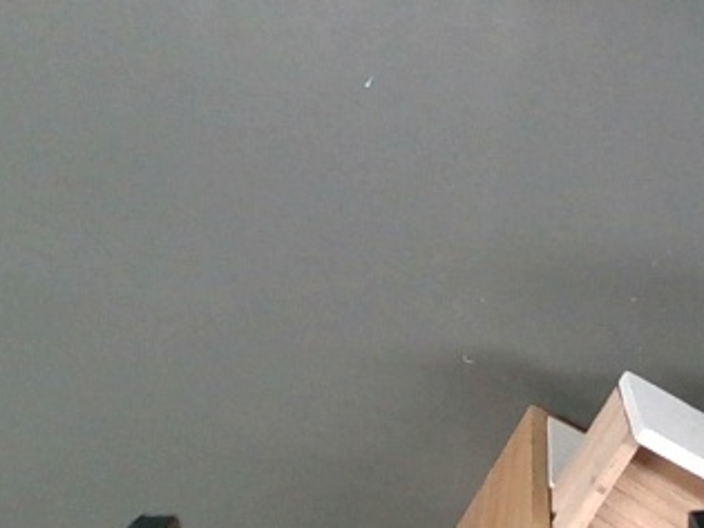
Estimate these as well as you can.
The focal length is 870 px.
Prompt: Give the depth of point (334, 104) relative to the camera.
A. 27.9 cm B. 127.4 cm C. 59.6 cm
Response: C

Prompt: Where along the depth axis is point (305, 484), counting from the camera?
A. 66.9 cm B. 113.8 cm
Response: A

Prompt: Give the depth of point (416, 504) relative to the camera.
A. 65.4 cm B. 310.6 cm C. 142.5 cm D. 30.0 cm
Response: A

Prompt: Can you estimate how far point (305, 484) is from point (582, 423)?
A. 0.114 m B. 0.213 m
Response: B

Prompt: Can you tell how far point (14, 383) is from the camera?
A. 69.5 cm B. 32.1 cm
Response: A

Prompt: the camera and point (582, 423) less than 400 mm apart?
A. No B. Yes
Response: A

